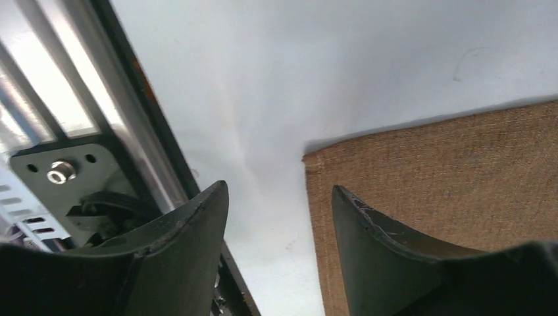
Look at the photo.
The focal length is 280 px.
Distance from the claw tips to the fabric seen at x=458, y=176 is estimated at eleven centimetres.
